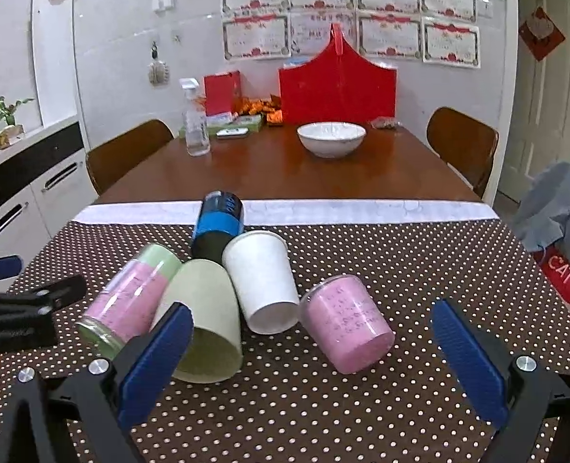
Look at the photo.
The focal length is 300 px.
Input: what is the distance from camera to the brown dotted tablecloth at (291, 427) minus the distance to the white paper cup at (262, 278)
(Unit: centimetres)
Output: -7.3
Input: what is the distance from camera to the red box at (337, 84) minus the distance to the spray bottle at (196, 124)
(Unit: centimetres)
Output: 15.1
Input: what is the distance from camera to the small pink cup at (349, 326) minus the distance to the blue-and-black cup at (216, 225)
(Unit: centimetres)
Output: -12.5
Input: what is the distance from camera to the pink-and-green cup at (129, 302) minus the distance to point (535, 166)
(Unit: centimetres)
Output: -130.1
